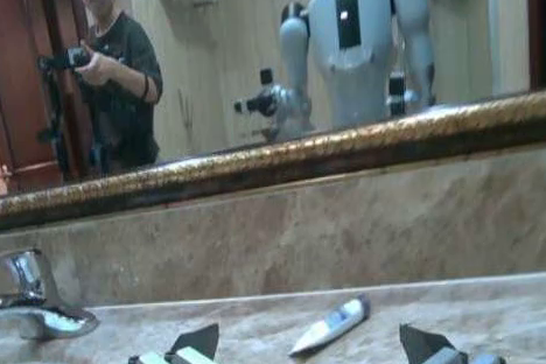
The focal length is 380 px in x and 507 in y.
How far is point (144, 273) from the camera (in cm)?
65.8
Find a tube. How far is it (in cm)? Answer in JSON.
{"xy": [328, 328], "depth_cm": 45.7}
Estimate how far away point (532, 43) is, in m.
1.414
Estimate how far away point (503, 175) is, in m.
0.488
